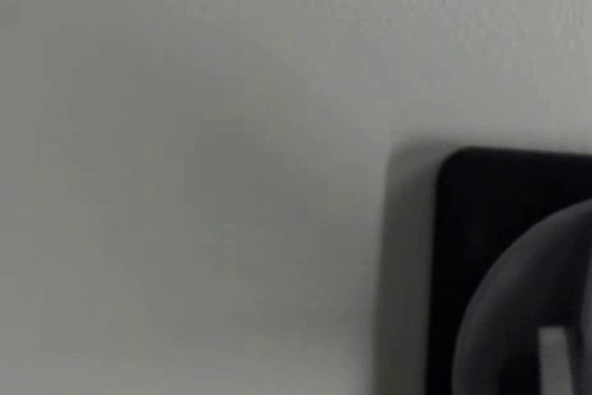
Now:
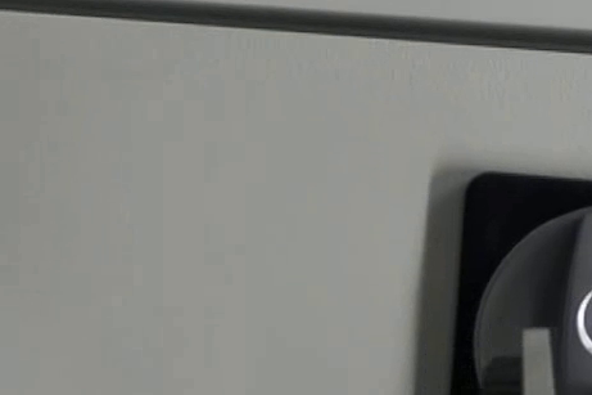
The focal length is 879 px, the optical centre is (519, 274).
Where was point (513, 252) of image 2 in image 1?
[505, 258]
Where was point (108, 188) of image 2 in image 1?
out of view
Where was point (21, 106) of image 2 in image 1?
out of view
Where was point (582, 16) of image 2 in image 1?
out of view
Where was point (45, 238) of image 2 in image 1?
out of view
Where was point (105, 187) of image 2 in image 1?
out of view
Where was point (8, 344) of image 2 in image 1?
out of view
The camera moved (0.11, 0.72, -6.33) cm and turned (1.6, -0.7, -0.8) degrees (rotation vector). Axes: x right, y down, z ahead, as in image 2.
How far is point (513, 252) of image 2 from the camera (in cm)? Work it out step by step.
In image 1: (505, 258)
Lens distortion: small
Corrected for the turn = (505, 258) rotated by (-1.6, 0.7, 0.8) degrees = (516, 282)
Shift in y = 282 - 252 = 30 px
Pixels from centre = 282 - 274 = 8 px
Depth = (focal length * move down - pixels from centre * move ahead) / shift = (879 * 0.72 - 8 * (-6.33)) / 30 = (632.88 - (-50.64)) / 30 = 683.52 / 30 = 22.8 cm
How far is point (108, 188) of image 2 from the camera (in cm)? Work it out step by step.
In image 1: out of view, so can't triangulate
Estimated depth: about 24.3 cm
